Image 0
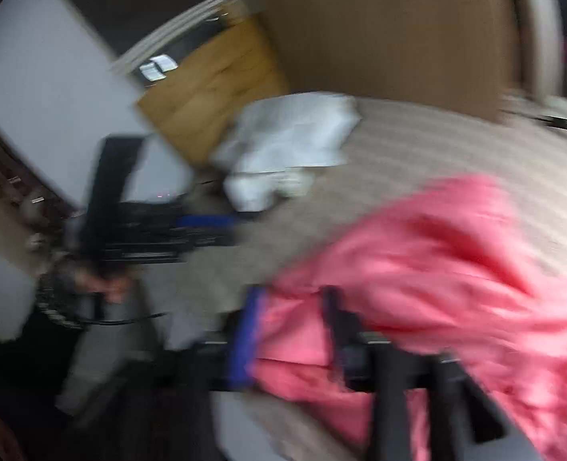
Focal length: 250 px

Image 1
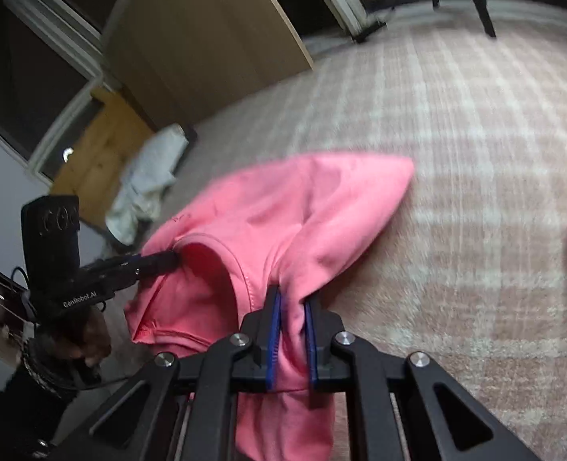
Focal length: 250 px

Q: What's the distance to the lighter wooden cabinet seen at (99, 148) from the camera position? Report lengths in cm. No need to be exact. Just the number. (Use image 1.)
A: 55
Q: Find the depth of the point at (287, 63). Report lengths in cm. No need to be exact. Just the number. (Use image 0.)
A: 53
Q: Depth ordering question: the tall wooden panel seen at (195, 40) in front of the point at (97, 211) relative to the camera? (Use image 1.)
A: Yep
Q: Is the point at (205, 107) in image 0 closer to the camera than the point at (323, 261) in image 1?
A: Nope
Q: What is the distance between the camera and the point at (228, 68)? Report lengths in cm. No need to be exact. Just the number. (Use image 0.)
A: 51
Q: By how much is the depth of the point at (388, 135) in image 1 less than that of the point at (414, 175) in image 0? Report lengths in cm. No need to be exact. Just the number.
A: 13
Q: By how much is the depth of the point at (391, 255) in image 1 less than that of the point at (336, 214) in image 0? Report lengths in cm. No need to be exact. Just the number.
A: 20
